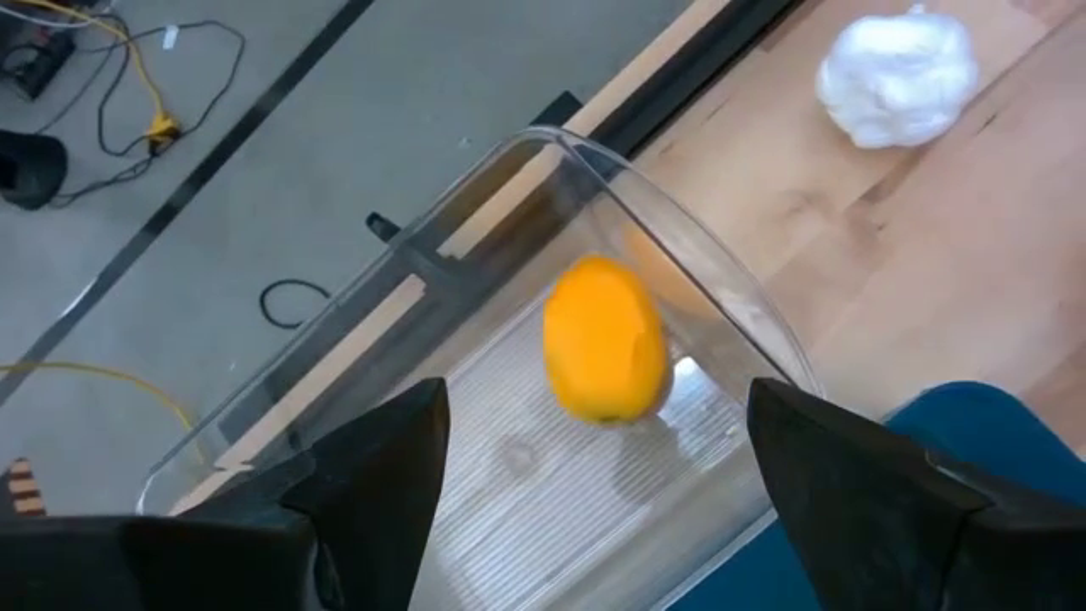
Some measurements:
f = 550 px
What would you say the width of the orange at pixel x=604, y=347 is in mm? 51
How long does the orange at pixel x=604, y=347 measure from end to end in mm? 74
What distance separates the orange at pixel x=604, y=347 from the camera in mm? 227
